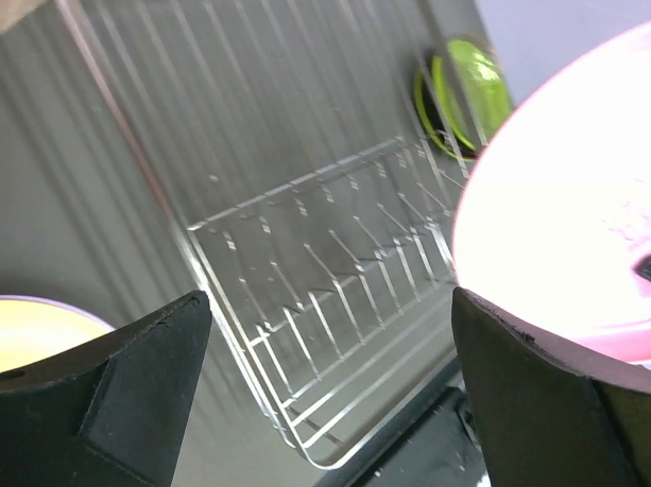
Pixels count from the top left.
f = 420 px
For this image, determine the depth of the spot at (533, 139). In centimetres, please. about 18.8 centimetres
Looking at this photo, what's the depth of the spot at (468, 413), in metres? about 0.506 metres
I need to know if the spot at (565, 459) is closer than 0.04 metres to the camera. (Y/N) N
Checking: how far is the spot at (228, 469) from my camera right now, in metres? about 0.350 metres
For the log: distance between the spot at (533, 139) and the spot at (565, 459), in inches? about 6.0 inches
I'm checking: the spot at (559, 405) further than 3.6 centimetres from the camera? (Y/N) Y
